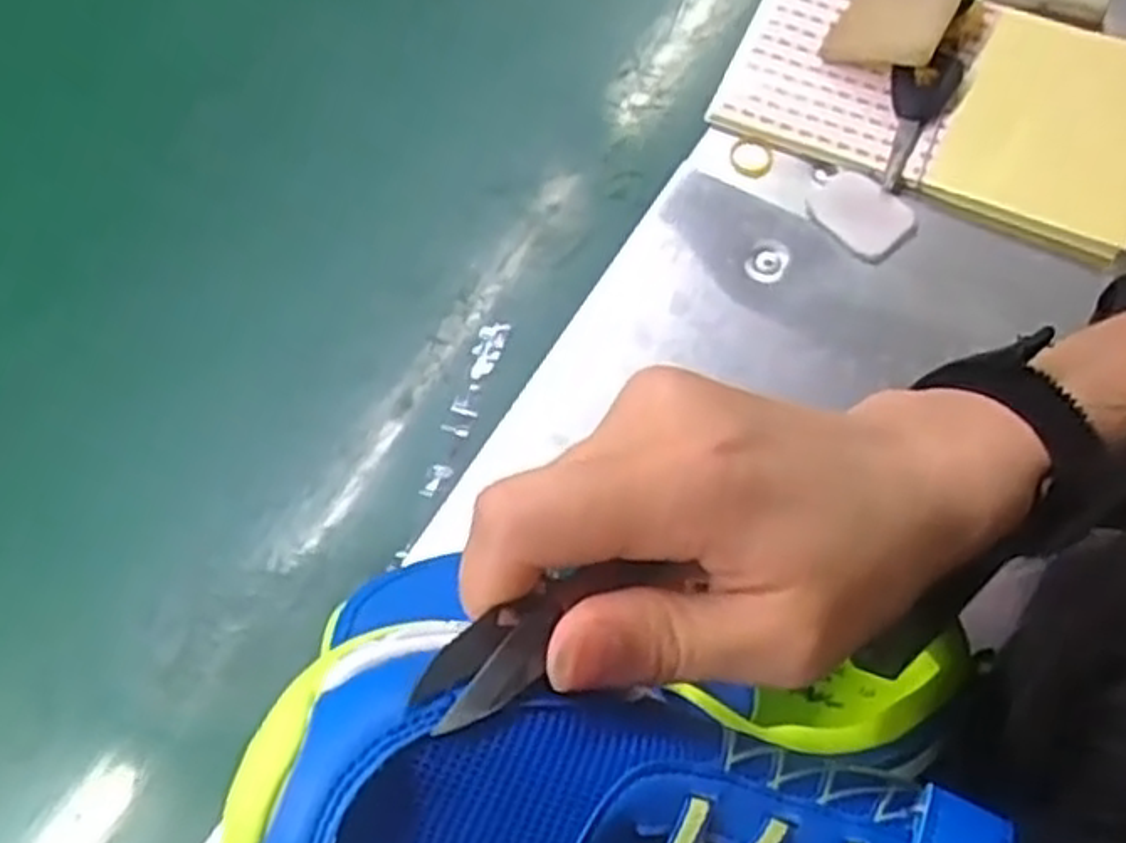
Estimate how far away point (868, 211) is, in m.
0.503
